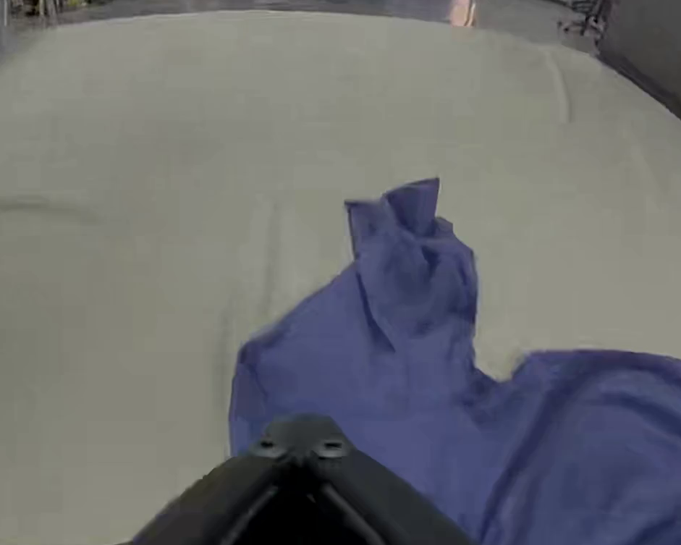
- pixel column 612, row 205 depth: 19 inches
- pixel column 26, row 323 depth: 11 inches
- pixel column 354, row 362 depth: 12 inches
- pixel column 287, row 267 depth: 14 inches
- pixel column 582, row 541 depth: 8 inches
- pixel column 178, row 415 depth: 10 inches
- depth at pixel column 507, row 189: 19 inches
